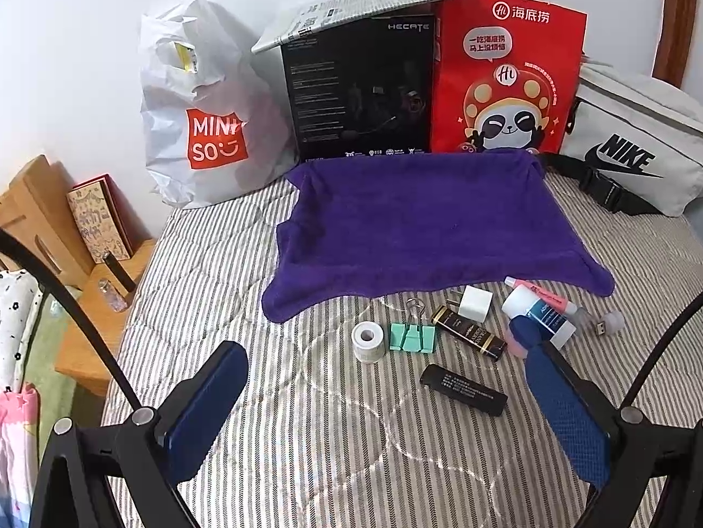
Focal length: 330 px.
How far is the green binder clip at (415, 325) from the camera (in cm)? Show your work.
True size ~ 4.2 cm
Edges: (391, 324), (434, 326)
Size in the image = sqrt((434 - 391)**2 + (326 - 324)**2) = 43 px
Depth = focal length * true size / size in the image = 330 * 4.2 / 43 = 32.2 cm
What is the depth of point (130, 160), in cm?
54.6
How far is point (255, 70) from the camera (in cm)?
41.4
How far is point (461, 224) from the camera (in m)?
0.418
